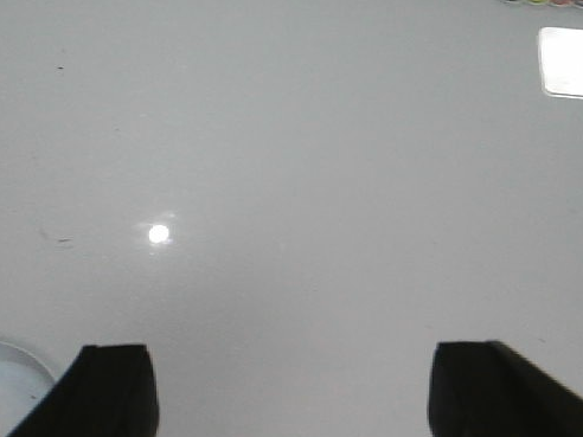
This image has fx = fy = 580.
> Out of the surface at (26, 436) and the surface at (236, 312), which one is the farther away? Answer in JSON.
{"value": "surface at (236, 312)"}
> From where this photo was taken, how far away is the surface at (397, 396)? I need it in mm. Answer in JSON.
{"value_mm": 484}
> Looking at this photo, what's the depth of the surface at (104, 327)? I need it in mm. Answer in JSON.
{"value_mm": 505}
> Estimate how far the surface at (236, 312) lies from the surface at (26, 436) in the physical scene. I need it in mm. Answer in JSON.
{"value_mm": 434}
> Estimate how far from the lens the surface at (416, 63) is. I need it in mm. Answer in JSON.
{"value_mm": 663}
